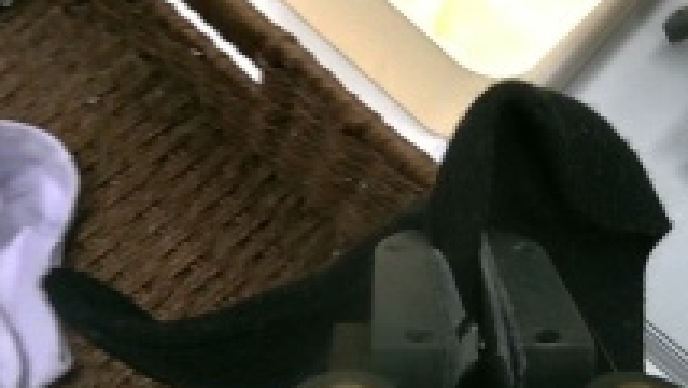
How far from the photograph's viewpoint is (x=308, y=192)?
13.30 inches

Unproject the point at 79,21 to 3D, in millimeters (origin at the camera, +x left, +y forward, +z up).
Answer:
(139, 385, 90)

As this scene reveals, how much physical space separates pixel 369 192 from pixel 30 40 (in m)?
0.211

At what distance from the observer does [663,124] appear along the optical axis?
0.409 m

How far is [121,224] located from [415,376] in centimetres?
28.9

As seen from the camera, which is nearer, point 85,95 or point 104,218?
point 104,218

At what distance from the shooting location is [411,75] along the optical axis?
1.170ft

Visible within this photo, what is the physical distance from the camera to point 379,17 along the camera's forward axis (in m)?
0.343

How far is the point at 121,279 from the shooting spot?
331mm

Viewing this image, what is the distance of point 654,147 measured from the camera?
401 mm

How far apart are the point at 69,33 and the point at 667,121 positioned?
339 mm

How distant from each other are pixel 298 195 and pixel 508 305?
0.891 ft

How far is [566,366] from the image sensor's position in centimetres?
7.4

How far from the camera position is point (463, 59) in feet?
1.051

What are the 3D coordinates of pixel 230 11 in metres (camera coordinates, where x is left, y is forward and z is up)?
(0.040, 0.261, 0.066)

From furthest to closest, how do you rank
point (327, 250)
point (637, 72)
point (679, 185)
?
point (637, 72)
point (679, 185)
point (327, 250)

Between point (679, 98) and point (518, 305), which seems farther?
point (679, 98)

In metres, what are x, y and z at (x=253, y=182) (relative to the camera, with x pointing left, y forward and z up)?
(0.045, 0.357, 0.005)

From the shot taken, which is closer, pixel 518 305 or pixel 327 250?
pixel 518 305

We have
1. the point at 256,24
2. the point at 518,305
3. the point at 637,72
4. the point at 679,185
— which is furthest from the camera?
the point at 637,72

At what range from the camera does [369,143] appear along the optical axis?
9.92 inches

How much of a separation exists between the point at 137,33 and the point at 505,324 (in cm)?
31.5

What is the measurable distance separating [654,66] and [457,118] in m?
0.155
